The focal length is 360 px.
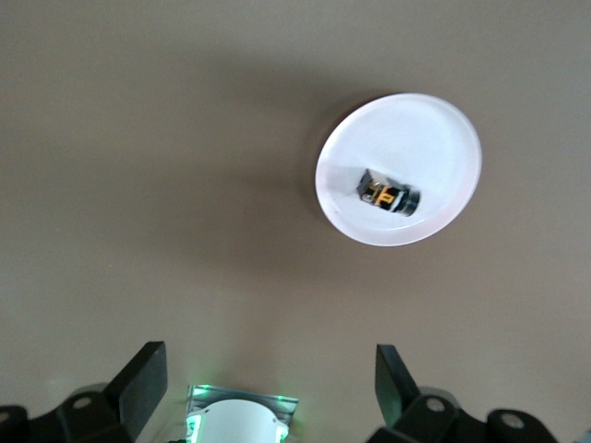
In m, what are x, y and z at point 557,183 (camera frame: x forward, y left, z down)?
(0.430, -0.316, -0.048)

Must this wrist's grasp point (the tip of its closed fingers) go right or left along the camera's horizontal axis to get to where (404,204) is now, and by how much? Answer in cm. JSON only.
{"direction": "right", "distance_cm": 13.2}

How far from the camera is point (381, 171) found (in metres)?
0.420

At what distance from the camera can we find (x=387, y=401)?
12.8 cm

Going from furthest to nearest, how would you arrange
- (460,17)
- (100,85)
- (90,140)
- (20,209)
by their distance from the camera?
(20,209) → (90,140) → (100,85) → (460,17)

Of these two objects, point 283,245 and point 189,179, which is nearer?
point 189,179

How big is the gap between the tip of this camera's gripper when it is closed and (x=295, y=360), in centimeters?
45.8

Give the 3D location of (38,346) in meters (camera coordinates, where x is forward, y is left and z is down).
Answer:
(0.574, 0.421, 0.201)

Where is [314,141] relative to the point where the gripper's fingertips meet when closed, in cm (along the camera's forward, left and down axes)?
(24.2, -3.0, -15.2)

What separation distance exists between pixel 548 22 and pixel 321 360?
20.84 inches

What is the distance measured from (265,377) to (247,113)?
0.444 metres

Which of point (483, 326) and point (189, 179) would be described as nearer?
point (189, 179)

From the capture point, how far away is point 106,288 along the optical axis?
514mm

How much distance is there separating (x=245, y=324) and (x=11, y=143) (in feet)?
1.239

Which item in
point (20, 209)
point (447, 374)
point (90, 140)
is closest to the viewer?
point (90, 140)

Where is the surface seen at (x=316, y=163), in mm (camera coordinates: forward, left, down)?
(419, -22, -69)

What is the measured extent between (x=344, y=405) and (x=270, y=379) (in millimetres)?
153

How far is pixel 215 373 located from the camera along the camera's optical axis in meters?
0.608

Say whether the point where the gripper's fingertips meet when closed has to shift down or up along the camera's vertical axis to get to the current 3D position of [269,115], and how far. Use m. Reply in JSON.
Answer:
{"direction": "up", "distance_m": 0.177}

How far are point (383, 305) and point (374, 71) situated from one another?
0.327m

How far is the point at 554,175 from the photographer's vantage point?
42.5cm

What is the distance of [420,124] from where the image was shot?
1.276 ft

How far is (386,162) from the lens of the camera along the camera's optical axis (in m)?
0.414

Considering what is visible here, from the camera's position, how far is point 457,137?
39.3cm

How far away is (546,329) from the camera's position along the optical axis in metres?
0.554

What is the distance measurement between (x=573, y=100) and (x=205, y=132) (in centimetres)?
40.3

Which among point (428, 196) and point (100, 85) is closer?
point (100, 85)
